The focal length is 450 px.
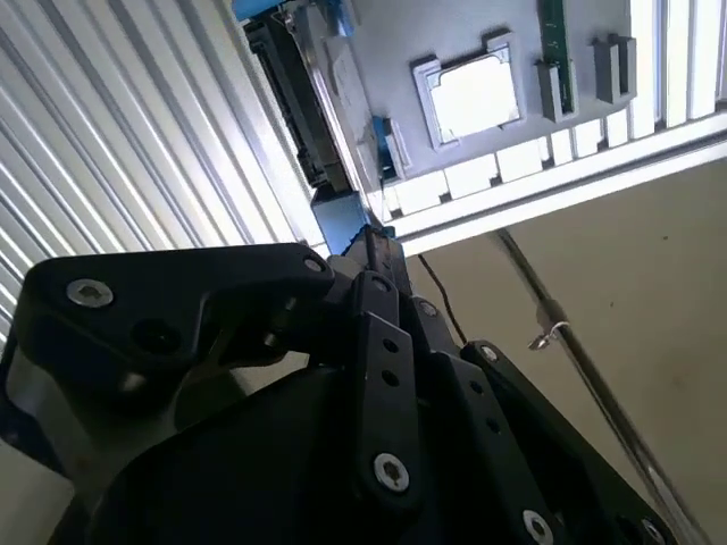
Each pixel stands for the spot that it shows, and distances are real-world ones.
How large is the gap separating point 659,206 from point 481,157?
114.5 cm

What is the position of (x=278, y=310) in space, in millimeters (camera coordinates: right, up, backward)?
(-19, -9, -105)

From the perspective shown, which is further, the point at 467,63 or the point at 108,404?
the point at 467,63

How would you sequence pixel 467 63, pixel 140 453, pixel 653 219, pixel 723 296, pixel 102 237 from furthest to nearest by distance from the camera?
pixel 723 296 → pixel 653 219 → pixel 102 237 → pixel 467 63 → pixel 140 453

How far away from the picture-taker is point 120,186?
0.341m

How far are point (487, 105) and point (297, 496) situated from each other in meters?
0.279

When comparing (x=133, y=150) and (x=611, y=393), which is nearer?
(x=133, y=150)

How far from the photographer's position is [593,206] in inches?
47.71

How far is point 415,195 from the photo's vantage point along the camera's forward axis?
345 millimetres

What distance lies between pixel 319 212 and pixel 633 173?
27.0 centimetres

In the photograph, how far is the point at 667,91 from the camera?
11.93 inches

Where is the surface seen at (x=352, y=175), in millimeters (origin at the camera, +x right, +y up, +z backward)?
(-3, 37, -174)

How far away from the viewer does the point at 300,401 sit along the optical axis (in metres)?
0.080

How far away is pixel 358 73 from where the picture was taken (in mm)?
288

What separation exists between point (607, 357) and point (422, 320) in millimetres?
1603

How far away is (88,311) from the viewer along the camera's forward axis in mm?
68

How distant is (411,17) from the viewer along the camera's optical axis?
273 millimetres

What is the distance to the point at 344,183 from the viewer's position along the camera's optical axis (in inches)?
6.90

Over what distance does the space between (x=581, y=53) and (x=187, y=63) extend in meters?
0.254

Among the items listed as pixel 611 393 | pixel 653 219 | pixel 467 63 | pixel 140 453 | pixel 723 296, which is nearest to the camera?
pixel 140 453

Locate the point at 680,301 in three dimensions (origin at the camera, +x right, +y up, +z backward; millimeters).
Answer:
(984, -95, -1370)

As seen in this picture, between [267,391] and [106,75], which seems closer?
[267,391]

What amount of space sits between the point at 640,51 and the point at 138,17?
322 millimetres
